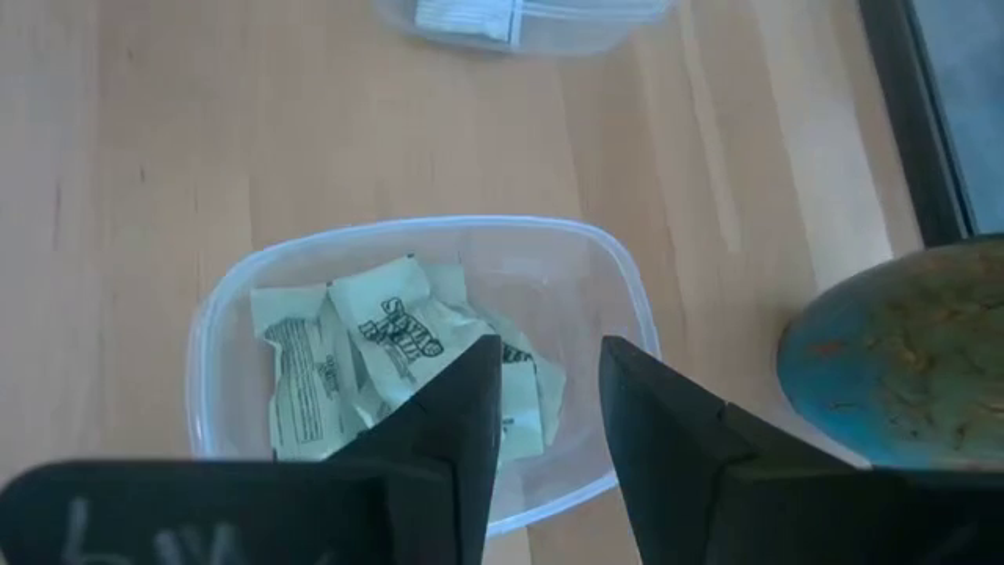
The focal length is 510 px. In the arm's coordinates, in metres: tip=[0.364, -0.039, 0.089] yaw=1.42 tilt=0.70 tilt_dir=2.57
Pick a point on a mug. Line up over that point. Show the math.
Mug: at (910, 369)
Going straight down, the gripper lands at: (446, 392)
Error right in the picture ≈ 0.154 m
Error up in the picture ≈ 0.007 m
Picture right, in the arm's axes = (cos(yaw), sin(yaw)) = (cos(1.42), sin(1.42)) = (0.150, 0.989)
Picture up, in the arm's axes = (-sin(yaw), cos(yaw)) = (-0.989, 0.150)
Move = error right * picture right + error up * picture up = 0.154 * (0.150, 0.989) + 0.007 * (-0.989, 0.150) = (0.016, 0.153) m
Goal = tip + move = (0.364, -0.039) + (0.016, 0.153) = (0.380, 0.114) m
Length of the move = sqrt(0.016^2 + 0.153^2) = 0.154 m
Lined up before the move (within 0.02 m)? 0.154 >= 0.02, so no
